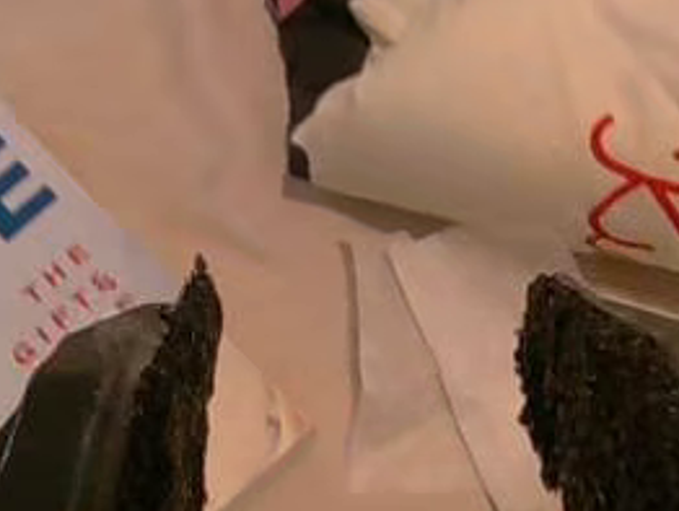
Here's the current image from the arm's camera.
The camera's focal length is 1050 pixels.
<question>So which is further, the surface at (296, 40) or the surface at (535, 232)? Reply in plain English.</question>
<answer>It's the surface at (296, 40).</answer>
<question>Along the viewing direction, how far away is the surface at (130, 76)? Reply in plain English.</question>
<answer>The surface at (130, 76) sits about 0.440 meters away.</answer>
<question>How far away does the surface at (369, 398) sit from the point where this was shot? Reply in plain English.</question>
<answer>The camera is 0.367 meters from the surface at (369, 398).</answer>
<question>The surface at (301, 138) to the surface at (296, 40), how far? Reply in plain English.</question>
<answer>Close to 0.063 meters.</answer>
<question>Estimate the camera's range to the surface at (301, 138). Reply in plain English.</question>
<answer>About 0.386 meters from the camera.</answer>
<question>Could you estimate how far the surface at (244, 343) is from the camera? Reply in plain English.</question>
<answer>Roughly 0.380 meters from the viewpoint.</answer>
